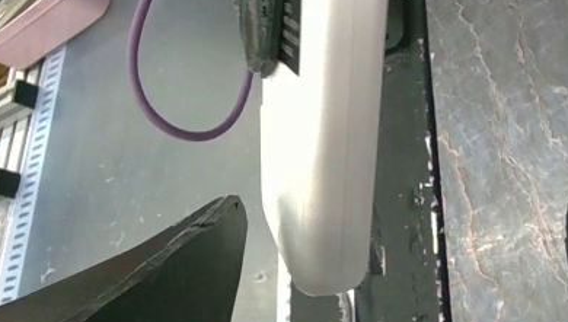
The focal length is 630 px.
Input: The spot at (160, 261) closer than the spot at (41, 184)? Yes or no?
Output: yes
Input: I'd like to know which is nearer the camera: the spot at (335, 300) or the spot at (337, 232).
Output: The spot at (337, 232), I think.
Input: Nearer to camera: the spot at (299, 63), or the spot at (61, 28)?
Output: Looks like the spot at (299, 63).
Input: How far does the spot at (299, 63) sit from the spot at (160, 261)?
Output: My estimate is 5.2 cm.
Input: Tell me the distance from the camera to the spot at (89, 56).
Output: Looks like 73.8 cm.
